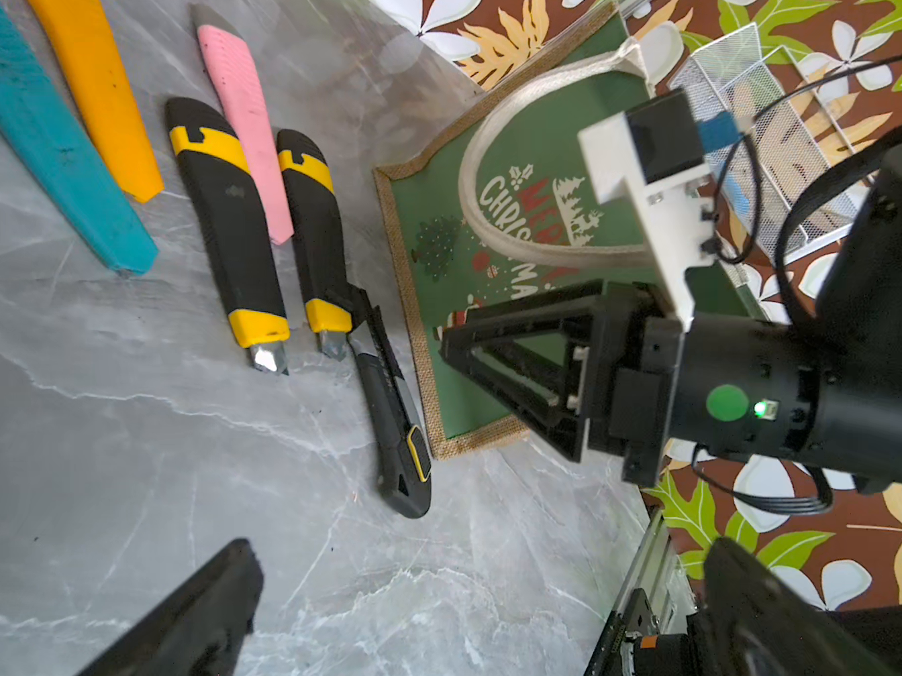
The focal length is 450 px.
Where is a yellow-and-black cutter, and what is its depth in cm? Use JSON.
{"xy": [207, 146], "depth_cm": 25.9}
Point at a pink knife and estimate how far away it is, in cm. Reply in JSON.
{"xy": [229, 62], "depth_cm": 30.0}
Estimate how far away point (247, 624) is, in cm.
9.3
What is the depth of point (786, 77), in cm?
63.3
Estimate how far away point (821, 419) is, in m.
0.173
